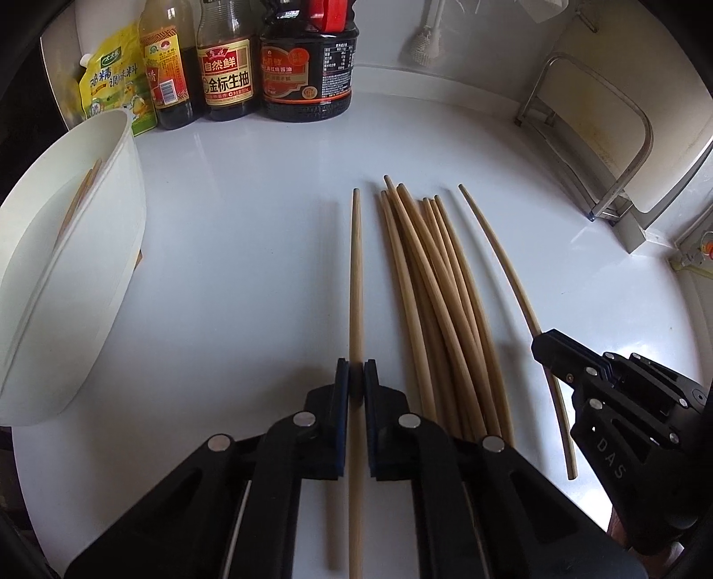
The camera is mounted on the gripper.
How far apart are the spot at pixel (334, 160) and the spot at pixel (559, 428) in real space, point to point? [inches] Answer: 10.5 inches
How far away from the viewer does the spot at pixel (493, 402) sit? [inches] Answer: 5.1 inches
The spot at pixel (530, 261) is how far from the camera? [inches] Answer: 7.5 inches
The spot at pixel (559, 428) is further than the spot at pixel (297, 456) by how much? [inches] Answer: 2.2 inches
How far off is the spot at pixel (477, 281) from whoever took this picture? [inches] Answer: 6.9 inches
